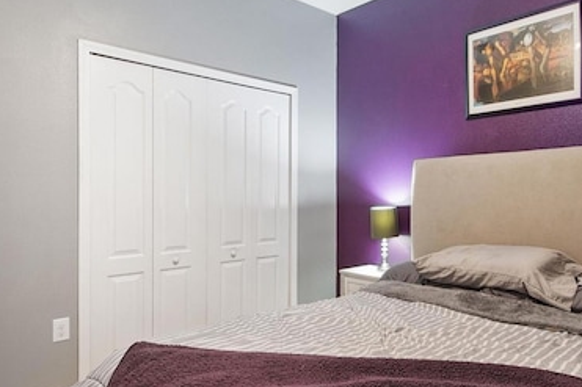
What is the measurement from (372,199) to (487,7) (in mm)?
1643

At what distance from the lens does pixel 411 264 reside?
2605mm

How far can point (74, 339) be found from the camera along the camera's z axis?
8.97ft

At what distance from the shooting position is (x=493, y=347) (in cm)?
146

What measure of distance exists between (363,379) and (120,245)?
2138mm

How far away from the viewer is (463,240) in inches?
107

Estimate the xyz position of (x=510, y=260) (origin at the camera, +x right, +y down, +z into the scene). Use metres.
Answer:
(1.08, 0.33, 2.12)

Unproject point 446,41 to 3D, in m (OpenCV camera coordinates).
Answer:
(1.11, -1.08, 3.10)

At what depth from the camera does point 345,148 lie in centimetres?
390

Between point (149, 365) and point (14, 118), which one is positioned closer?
point (149, 365)

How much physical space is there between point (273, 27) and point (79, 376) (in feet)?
8.96

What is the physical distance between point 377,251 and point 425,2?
6.40 feet

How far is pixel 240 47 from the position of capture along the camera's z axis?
135 inches

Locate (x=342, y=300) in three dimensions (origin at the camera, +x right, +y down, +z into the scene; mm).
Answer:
(268, 532, 2245)

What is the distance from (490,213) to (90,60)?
253 cm

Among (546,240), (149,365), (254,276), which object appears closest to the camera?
(149,365)

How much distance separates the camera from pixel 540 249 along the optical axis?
2.17m

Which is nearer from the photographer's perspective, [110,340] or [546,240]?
[546,240]

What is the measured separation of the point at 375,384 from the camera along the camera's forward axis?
42.5 inches

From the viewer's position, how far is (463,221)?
108 inches

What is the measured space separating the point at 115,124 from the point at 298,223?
1.59 metres

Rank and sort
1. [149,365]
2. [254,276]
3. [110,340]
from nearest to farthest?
[149,365], [110,340], [254,276]

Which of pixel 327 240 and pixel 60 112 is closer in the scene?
pixel 60 112
